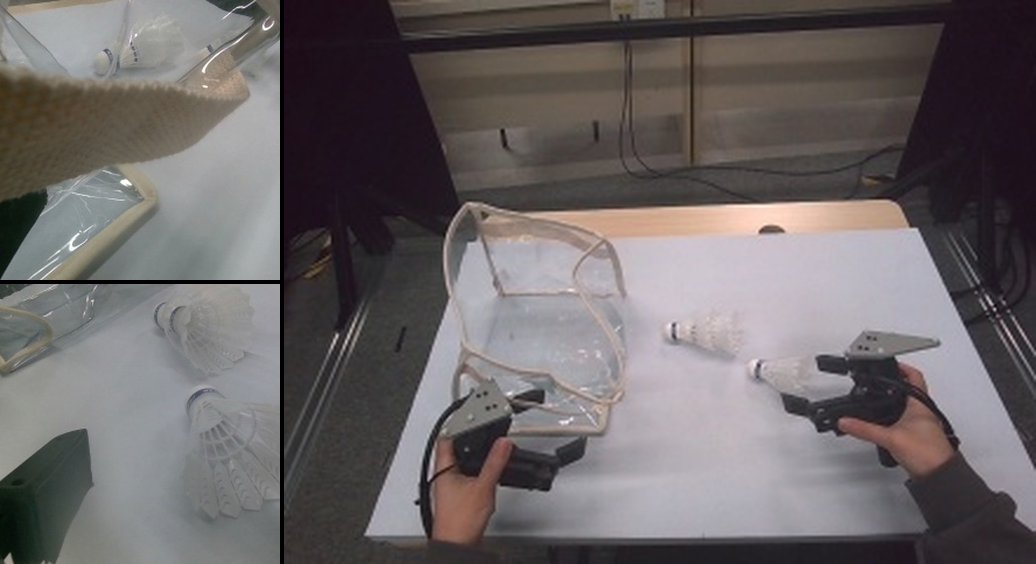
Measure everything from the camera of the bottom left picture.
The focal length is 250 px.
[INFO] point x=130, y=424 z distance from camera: 0.191 m.
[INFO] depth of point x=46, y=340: 0.295 m.
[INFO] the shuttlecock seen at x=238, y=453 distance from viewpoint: 0.147 m.
